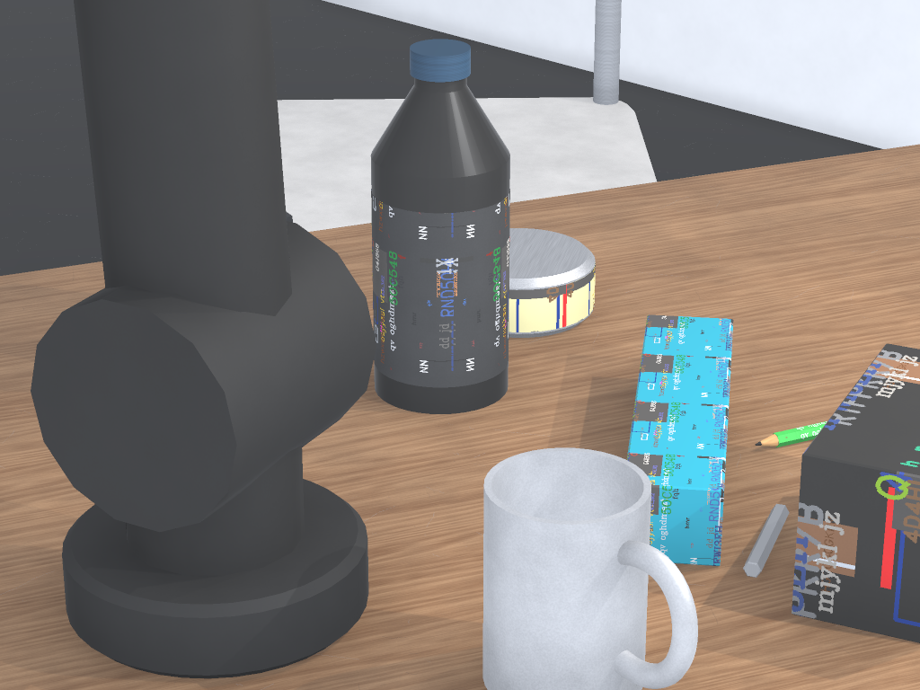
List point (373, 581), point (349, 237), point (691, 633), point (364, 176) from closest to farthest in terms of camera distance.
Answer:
point (691, 633) < point (373, 581) < point (349, 237) < point (364, 176)

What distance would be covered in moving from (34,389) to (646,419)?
0.299 metres

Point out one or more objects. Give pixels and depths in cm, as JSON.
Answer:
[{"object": "mug", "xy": [575, 576], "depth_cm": 89.6}]

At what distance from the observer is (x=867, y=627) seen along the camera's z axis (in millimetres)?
984

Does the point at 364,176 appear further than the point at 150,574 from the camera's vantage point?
Yes

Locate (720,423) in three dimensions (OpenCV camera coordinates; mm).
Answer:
(122, 37, 1082)

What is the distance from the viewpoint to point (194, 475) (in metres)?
0.914

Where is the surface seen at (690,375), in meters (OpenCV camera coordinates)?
(0.112, 0.015, 1.131)

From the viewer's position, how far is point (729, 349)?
3.806 ft

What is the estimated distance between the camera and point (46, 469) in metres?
1.125

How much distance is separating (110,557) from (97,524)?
0.102ft

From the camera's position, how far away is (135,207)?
0.900 m

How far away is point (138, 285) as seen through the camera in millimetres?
914

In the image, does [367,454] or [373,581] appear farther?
[367,454]

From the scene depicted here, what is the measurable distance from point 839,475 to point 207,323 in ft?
0.886

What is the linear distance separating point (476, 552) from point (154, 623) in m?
0.172

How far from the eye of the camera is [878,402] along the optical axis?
1.013 meters

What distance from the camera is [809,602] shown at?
0.992 metres
